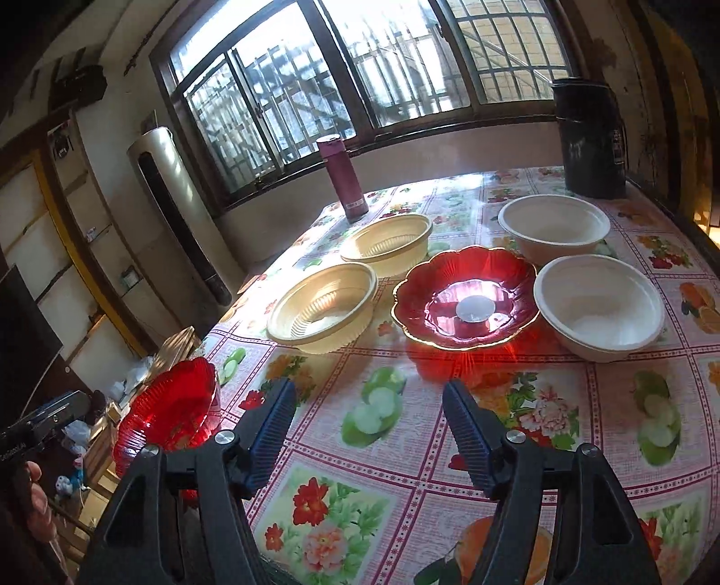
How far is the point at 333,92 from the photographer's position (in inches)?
48.26

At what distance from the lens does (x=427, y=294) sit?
317 millimetres

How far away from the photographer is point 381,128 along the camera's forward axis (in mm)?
1288

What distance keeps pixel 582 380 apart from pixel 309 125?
179.9 centimetres

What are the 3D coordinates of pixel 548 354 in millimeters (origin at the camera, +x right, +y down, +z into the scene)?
(161, 40, 203)

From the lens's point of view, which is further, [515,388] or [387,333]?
[387,333]

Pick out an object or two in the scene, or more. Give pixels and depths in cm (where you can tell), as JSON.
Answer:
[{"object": "purple flask", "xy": [342, 180], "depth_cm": 63.8}, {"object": "dark canister", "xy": [590, 135]}, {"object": "flowered tablecloth", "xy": [405, 450], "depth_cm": 19.1}]

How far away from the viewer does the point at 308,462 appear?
20.9 cm

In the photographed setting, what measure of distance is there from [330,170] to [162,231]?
180.7cm

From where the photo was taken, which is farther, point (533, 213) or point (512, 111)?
point (512, 111)

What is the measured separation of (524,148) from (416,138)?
536 millimetres

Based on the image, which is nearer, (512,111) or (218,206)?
(512,111)

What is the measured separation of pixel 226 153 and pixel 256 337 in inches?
79.18

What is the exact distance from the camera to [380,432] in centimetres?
21.2

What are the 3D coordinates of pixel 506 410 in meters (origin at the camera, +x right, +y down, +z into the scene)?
(0.108, 0.078, 0.183)

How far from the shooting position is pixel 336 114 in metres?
1.319

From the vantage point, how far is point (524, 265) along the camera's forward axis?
272 mm

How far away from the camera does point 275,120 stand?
1431 millimetres
